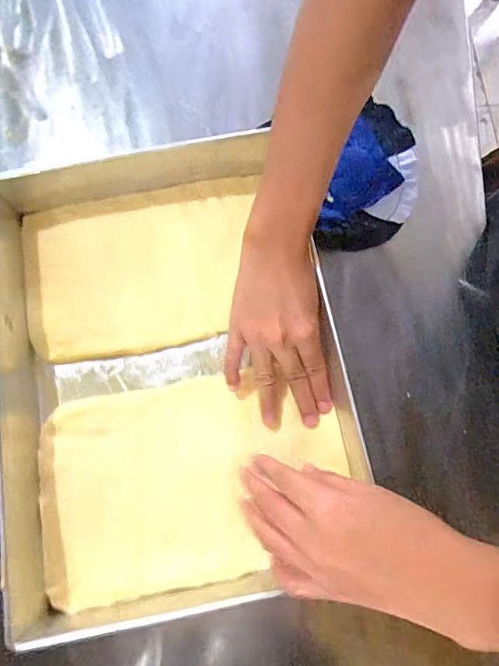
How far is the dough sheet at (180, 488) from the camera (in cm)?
37.5
